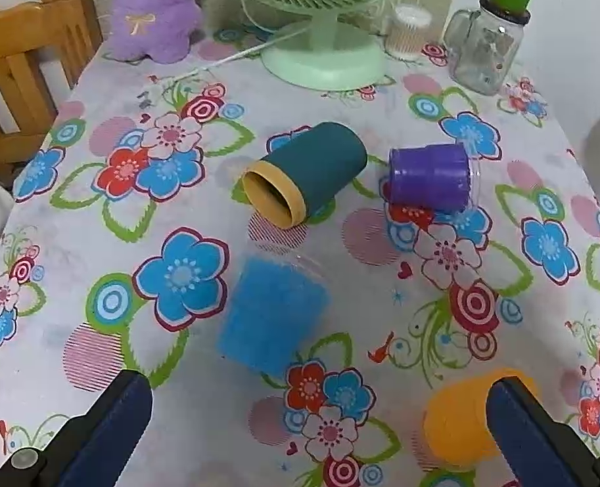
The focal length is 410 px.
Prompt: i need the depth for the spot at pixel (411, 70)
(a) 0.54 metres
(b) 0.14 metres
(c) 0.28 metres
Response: a

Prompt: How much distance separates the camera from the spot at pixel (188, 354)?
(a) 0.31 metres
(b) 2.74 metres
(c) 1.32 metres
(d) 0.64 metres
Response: a

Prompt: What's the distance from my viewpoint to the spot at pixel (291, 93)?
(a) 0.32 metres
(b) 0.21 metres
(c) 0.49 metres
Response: c

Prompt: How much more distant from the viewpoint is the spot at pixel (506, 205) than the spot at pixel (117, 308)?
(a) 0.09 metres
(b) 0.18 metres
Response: a

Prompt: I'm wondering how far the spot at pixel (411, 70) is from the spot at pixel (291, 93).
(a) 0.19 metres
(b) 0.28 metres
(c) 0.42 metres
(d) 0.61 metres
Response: a

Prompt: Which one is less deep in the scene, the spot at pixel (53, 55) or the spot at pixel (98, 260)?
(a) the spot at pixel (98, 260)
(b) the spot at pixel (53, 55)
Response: a

